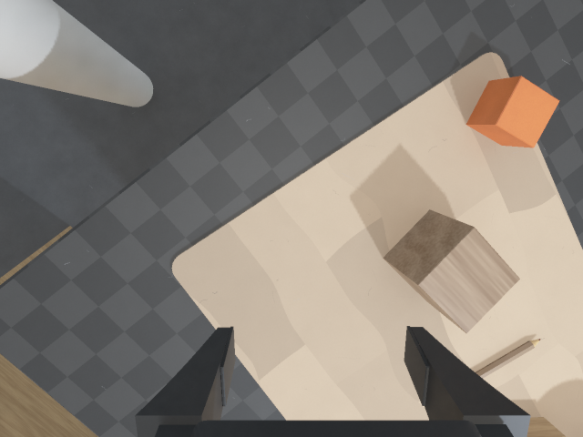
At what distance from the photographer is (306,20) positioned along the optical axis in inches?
43.89

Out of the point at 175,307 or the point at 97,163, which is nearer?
the point at 175,307

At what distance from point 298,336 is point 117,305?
13.9cm

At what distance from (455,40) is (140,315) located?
31.1 cm

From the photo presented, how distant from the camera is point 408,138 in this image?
1.074 feet

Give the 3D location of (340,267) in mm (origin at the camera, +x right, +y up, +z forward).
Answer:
(38, -38, 339)

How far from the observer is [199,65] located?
3.575 feet

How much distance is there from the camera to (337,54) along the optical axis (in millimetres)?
307

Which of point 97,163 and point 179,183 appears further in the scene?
point 97,163

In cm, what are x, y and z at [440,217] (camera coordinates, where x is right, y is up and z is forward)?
(11.2, 0.1, 32.4)

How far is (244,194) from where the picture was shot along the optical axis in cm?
31.6

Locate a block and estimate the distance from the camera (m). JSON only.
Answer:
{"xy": [452, 269], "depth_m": 0.289}

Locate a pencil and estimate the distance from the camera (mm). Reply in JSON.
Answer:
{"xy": [507, 358], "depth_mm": 382}

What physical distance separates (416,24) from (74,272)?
0.303 meters

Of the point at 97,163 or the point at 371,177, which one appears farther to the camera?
the point at 97,163

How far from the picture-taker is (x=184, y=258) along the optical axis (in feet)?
1.032

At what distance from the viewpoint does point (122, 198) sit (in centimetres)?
30.0

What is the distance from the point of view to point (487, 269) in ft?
0.966

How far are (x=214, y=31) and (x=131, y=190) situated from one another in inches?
35.54
